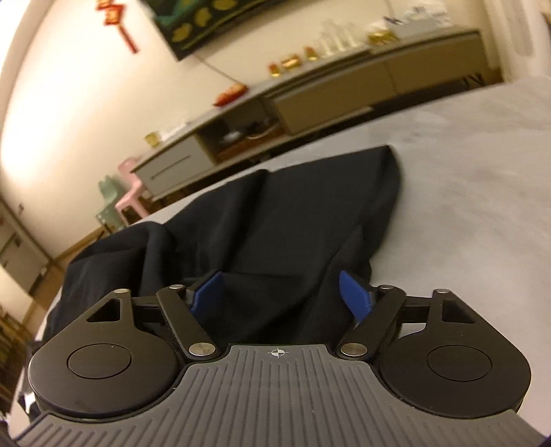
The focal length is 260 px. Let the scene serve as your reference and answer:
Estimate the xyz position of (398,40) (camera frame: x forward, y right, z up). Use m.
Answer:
(1.007, 0.619, 0.940)

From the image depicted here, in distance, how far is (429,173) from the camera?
20.9 centimetres

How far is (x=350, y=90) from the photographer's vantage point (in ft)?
3.496

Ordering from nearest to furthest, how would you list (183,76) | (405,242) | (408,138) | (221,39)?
(405,242)
(408,138)
(221,39)
(183,76)

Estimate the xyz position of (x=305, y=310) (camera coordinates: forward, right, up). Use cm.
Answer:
(15.1, 1.5, -5.7)

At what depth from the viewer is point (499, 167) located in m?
0.166

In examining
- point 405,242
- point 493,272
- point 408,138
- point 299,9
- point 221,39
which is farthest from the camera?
point 221,39

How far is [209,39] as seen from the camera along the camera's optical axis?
1199 millimetres

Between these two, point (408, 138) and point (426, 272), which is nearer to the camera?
point (426, 272)

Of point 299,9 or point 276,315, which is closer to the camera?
point 276,315

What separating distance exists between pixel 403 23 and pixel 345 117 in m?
0.685

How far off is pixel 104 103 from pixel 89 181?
1005mm

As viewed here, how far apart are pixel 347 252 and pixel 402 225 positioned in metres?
0.063

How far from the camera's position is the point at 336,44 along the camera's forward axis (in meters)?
1.116

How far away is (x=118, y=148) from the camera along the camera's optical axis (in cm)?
190.1

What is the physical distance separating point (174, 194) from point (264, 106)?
950mm

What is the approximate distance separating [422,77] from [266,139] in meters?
0.892

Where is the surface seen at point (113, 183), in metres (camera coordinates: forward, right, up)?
(2.141, -1.652, 0.351)

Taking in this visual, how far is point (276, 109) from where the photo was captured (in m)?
1.183

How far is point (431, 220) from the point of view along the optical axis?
0.174 meters

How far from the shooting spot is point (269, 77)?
1.422 metres

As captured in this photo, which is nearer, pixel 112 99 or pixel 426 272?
pixel 426 272

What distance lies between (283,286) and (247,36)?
5.186 feet
